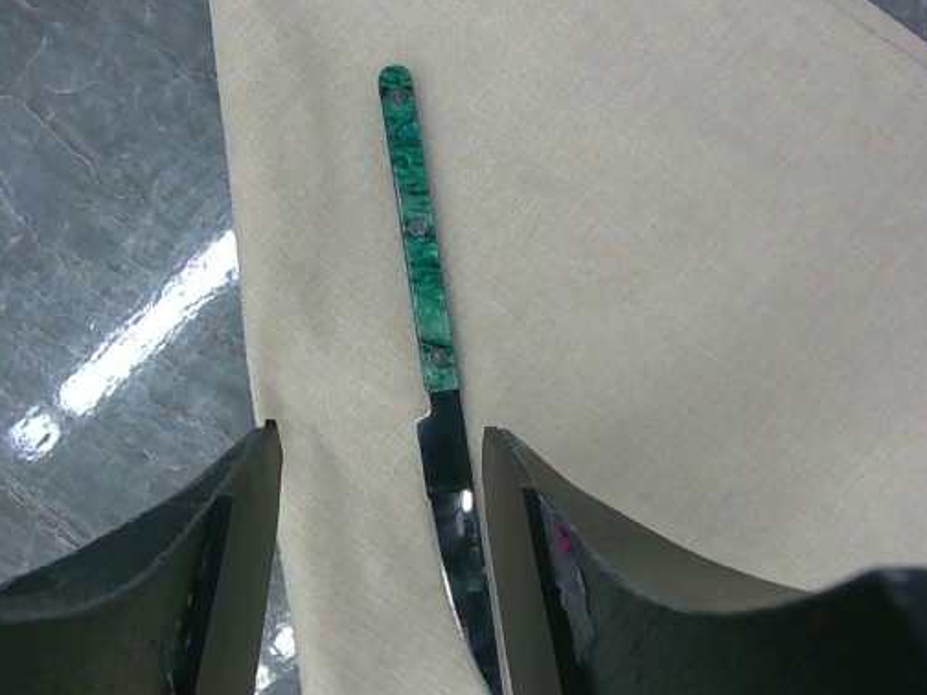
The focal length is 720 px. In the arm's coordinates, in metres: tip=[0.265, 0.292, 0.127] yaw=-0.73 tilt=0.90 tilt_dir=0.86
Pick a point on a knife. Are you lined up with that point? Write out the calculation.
Knife: pixel (444, 451)
Spot straight below the gripper: (393, 414)
Error right in the image ≈ 0.018 m
Error up in the image ≈ -0.012 m
Image right, in the arm's axes = (cos(yaw), sin(yaw)) = (cos(-0.73), sin(-0.73)) = (0.745, -0.667)
Image up, in the arm's axes = (-sin(yaw), cos(yaw)) = (0.667, 0.745)
Move = error right · image right + error up · image up = 0.018 · (0.745, -0.667) + (-0.012) · (0.667, 0.745) = (0.005, -0.021) m
Target = tip + move = (0.265, 0.292) + (0.005, -0.021) = (0.270, 0.271) m
Distance to move = √(0.005² + (-0.021)²) = 0.022 m
Lined up (within 0.02 m)? 0.022 ≥ 0.02, so no
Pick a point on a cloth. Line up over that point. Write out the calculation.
Cloth: pixel (707, 170)
Spot straight below the gripper: (393, 414)
Error right in the image ≈ 0.112 m
Error up in the image ≈ 0.087 m
Image right, in the arm's axes = (cos(yaw), sin(yaw)) = (cos(-0.73), sin(-0.73)) = (0.745, -0.667)
Image up, in the arm's axes = (-sin(yaw), cos(yaw)) = (0.667, 0.745)
Move = error right · image right + error up · image up = 0.112 · (0.745, -0.667) + 0.087 · (0.667, 0.745) = (0.141, -0.010) m
Target = tip + move = (0.265, 0.292) + (0.141, -0.010) = (0.406, 0.282) m
Distance to move = √(0.141² + (-0.010)²) = 0.141 m
Lined up to begin with (within 0.02 m)? 0.141 ≥ 0.02, so no
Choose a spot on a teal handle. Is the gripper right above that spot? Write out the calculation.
Teal handle: pixel (396, 87)
Spot straight below the gripper: (393, 414)
Error right in the image ≈ 0.002 m
Error up in the image ≈ 0.117 m
Image right, in the arm's axes = (cos(yaw), sin(yaw)) = (cos(-0.73), sin(-0.73)) = (0.745, -0.667)
Image up, in the arm's axes = (-sin(yaw), cos(yaw)) = (0.667, 0.745)
Move = error right · image right + error up · image up = 0.002 · (0.745, -0.667) + 0.117 · (0.667, 0.745) = (0.080, 0.086) m
Target = tip + move = (0.265, 0.292) + (0.080, 0.086) = (0.345, 0.378) m
Distance to move = √(0.080² + 0.086²) = 0.117 m
Lined up (within 0.02 m)? 0.117 ≥ 0.02, so no
